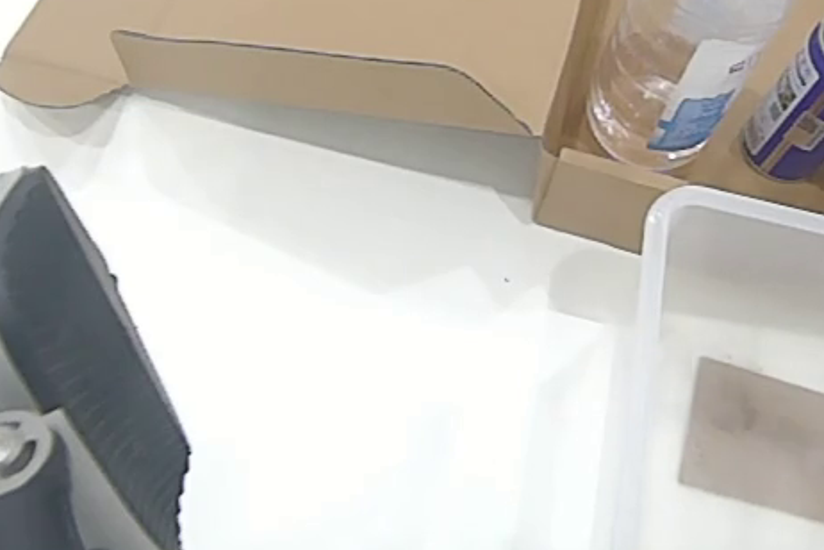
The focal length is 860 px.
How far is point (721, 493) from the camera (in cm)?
36.8
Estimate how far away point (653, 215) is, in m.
0.318
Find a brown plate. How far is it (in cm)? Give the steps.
Position in the image: (789, 433)
Edge pixels: (770, 507), (804, 389)
Size in pixels = √((804 − 770)² + (507 − 389)²) = 123 px
Real size ≈ 5.6 cm
Depth = focal length × real size ÷ size in pixels = 860 × 5.6 ÷ 123 = 39.2 cm
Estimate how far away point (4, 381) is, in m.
0.090
